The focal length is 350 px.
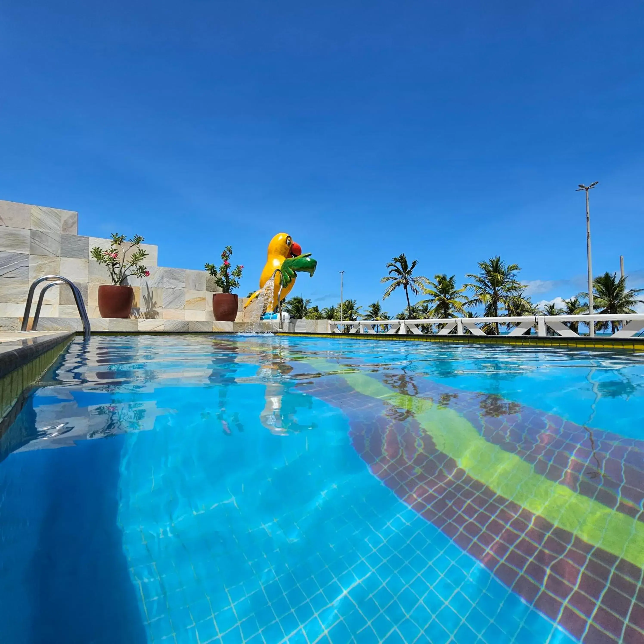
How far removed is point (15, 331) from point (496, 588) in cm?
818

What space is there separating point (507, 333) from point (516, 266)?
23.9m

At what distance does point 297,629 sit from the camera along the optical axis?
892 mm

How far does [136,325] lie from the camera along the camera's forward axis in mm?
10578

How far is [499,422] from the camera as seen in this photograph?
1.96 m

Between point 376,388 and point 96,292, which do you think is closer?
point 376,388

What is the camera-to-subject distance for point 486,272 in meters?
29.6

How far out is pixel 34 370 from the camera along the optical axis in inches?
91.0

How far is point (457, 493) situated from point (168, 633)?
3.44 ft

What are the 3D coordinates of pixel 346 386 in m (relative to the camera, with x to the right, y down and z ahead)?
(0.20, 0.52, 2.77)

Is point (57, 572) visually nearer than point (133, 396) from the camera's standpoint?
Yes

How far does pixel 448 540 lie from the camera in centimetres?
115

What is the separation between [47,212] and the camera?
36.0ft

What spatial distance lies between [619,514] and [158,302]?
13.2 m

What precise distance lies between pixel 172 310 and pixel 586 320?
12408mm

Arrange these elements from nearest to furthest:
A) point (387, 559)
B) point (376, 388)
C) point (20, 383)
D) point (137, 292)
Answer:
point (387, 559) → point (20, 383) → point (376, 388) → point (137, 292)

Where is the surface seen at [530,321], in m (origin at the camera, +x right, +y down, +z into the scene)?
(4.99, -0.02, 8.32)

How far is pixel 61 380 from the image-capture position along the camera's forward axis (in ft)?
8.84

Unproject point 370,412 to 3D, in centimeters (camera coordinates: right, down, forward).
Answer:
(29, 54, 210)

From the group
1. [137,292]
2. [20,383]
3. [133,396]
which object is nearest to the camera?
[20,383]

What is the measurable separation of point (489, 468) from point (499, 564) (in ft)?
1.60

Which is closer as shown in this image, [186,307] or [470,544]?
[470,544]

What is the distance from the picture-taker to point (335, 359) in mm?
4859
